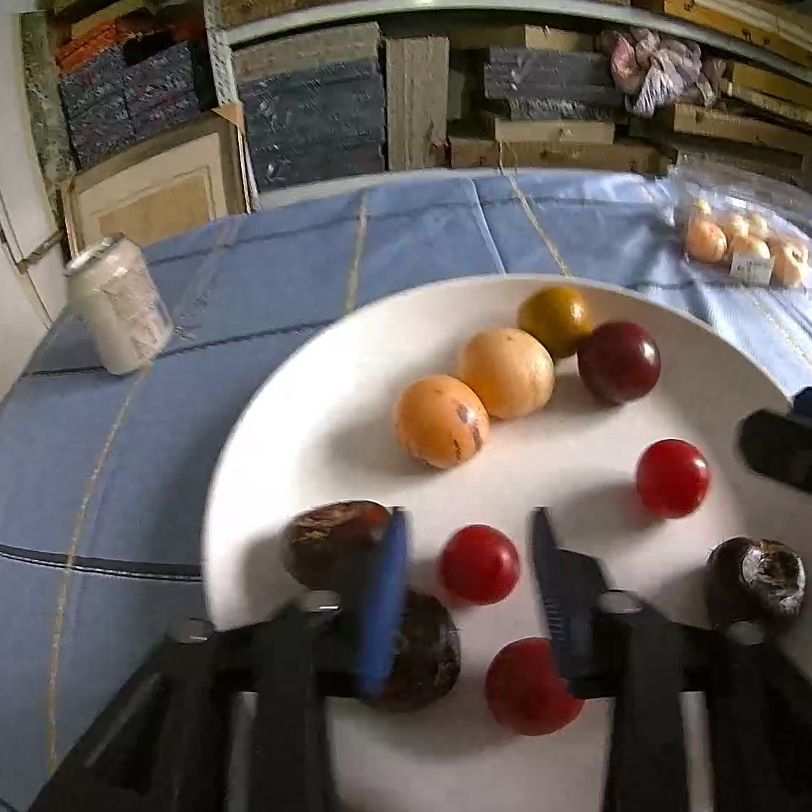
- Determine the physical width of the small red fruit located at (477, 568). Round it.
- 1 inch
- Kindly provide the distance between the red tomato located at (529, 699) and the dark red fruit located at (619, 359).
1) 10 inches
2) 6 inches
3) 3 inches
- 2
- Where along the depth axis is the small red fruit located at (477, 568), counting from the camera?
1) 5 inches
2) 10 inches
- 1
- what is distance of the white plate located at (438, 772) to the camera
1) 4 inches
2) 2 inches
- 1
